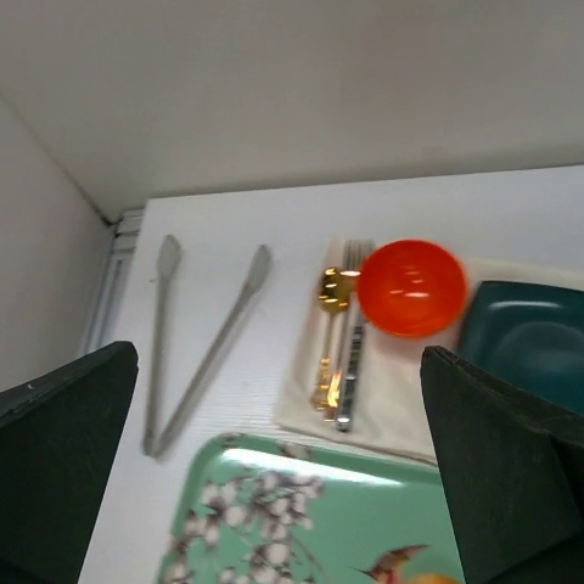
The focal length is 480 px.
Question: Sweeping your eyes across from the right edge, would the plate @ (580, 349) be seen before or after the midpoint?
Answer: before

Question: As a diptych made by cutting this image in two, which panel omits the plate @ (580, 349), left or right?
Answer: left

